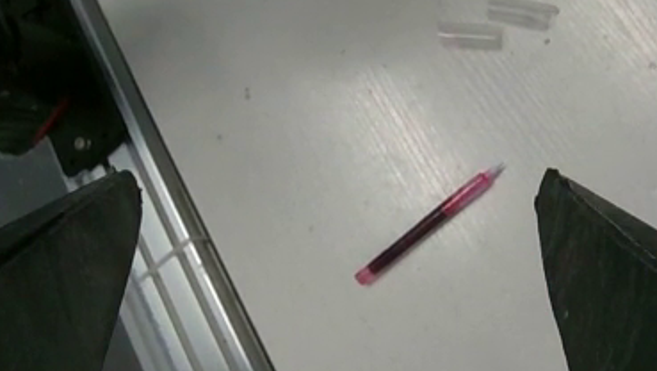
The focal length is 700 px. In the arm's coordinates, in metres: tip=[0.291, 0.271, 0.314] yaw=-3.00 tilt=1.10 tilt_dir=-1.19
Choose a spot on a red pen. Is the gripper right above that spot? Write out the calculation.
Red pen: pixel (485, 179)
Where the gripper would land: (567, 215)
Gap right in the picture: about -0.048 m
Gap up in the picture: about 0.023 m
Picture right, in the arm's axes = (cos(yaw), sin(yaw)) = (cos(-3.00), sin(-3.00)) = (-0.990, -0.141)
Picture up, in the arm's axes = (-sin(yaw), cos(yaw)) = (0.141, -0.990)
Move = gap right * picture right + gap up * picture up = -0.048 * (-0.990, -0.141) + 0.023 * (0.141, -0.990) = (0.051, -0.016) m
Goal = tip + move = (0.291, 0.271) + (0.051, -0.016) = (0.342, 0.255) m
Distance to move = sqrt(0.051^2 + (-0.016)^2) = 0.053 m
Lined up (within 0.02 m)? 0.053 >= 0.02, so no
